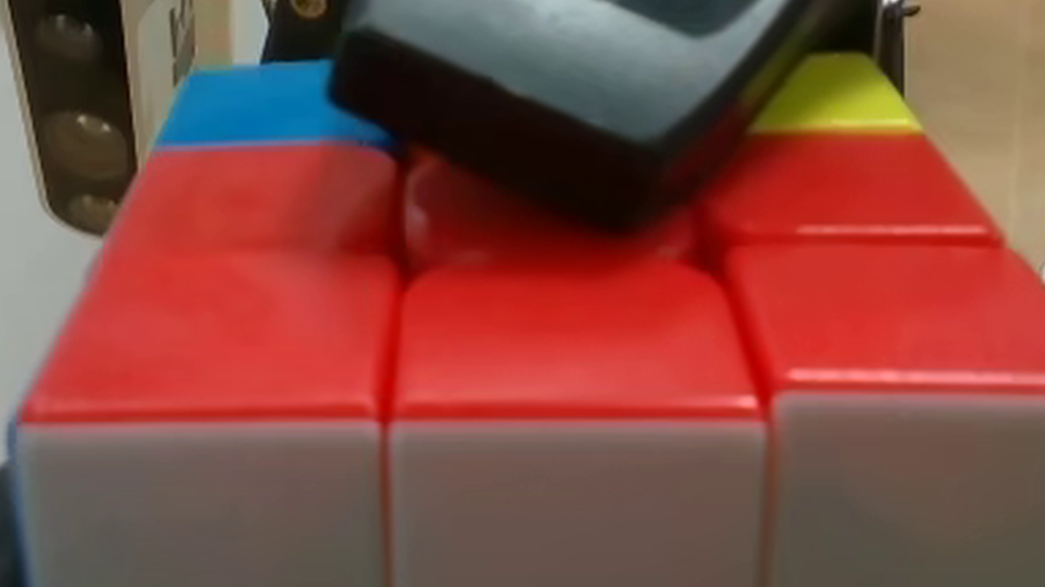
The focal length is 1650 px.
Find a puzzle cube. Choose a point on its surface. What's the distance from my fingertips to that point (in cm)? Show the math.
Where the fingertips would meet: at (552, 505), depth ≈ 12.0 cm
Puzzle cube: at (196, 444), depth ≈ 7.8 cm
Ahead = object depth − fingertip depth = 7.8 − 12.0 = -4.2 cm
Right of the fingertips ≈ -1.8 cm
Down from the fingertips ≈ -1.3 cm
Straight-line distance = √(ahead² + right² + down²) = √((-4.2)² + (-1.8)² + (-1.3)²) = 4.8 cm
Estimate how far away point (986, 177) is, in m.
2.958
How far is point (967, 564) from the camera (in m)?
0.081
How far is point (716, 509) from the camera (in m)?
0.079
